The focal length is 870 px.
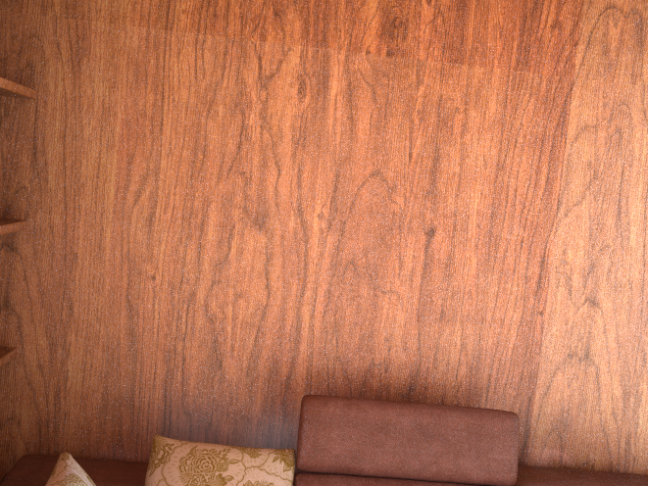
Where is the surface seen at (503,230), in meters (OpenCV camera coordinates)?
(0.55, -0.04, 2.66)

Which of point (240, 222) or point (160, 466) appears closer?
point (160, 466)

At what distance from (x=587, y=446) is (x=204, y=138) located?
5.00 feet

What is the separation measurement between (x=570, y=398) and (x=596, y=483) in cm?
27

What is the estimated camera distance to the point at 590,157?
266 centimetres

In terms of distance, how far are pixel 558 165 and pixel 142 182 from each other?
4.12ft

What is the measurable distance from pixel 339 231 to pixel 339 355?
14.9 inches

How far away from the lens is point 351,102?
2594mm

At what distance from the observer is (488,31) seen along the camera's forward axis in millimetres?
2607

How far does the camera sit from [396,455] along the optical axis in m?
2.44

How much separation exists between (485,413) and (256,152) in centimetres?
101

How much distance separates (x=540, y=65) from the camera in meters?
2.63

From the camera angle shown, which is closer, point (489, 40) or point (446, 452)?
point (446, 452)

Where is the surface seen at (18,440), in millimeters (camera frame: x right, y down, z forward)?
(-912, 589, 2600)

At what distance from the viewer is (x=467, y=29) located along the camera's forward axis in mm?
2603

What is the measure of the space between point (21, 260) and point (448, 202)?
1.28 m

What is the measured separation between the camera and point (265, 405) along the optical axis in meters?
2.65

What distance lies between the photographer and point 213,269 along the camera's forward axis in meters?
2.60

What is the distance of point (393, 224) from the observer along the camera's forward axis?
2.63 metres

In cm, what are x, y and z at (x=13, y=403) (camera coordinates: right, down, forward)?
(-92, 48, 259)
